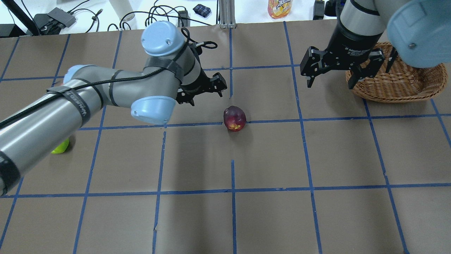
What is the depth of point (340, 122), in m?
0.86
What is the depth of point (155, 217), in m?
0.76
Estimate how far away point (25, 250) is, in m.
0.74
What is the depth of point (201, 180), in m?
0.80
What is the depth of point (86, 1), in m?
1.30
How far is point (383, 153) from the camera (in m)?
0.81
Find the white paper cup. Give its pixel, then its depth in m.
(122, 7), 1.169 m
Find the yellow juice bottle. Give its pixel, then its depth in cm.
(277, 9), 113.9 cm
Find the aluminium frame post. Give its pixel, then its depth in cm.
(227, 19), 102.5 cm
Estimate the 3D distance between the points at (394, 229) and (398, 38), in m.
0.67
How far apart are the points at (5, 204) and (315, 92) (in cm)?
112.5
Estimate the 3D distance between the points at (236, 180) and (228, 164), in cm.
6.1
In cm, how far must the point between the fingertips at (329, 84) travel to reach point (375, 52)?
11.4
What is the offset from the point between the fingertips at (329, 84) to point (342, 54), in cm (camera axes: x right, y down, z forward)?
-2.9, -3.1, -12.6
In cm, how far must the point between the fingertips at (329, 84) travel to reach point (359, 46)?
15.7
